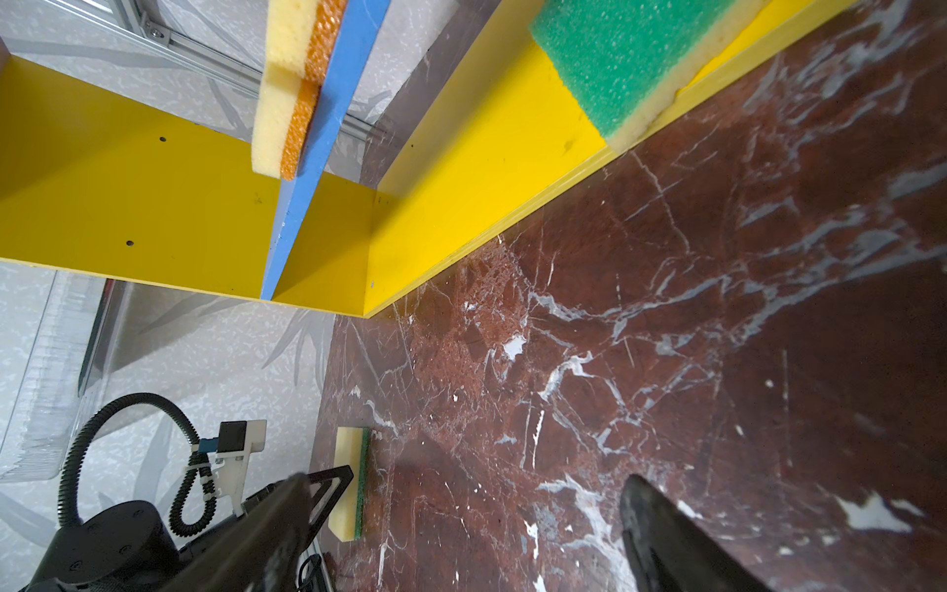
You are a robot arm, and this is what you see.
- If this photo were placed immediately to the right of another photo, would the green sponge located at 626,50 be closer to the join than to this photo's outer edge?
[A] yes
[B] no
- [B]
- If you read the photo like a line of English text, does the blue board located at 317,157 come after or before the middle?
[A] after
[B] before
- [B]
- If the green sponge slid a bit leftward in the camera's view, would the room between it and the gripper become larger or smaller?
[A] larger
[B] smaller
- [B]
